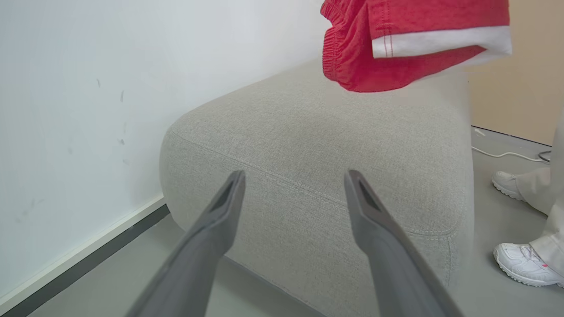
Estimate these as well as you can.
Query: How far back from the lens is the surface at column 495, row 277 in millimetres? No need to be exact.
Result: 580 millimeters
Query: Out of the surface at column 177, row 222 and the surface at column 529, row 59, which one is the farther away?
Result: the surface at column 529, row 59
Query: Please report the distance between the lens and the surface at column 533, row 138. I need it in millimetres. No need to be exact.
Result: 1149 millimeters
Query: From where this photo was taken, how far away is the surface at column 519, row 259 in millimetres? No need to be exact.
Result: 560 millimeters
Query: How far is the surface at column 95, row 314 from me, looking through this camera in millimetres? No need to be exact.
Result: 485 millimeters
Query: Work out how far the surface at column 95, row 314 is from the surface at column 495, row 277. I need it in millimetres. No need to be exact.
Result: 933 millimeters
